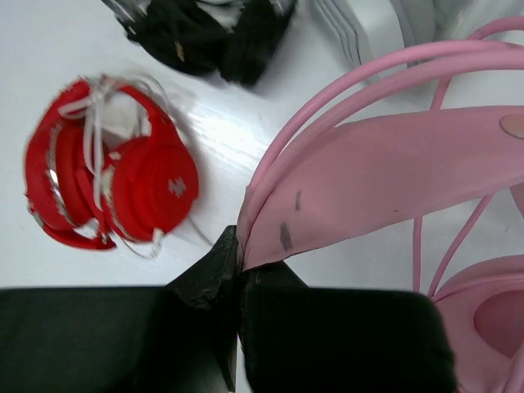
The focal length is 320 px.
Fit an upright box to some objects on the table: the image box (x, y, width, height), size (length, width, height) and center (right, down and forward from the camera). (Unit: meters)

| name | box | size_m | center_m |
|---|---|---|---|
| red headphones | [25, 79, 174, 171] | [0.139, 0.131, 0.077] | [-0.123, -0.027, 0.275] |

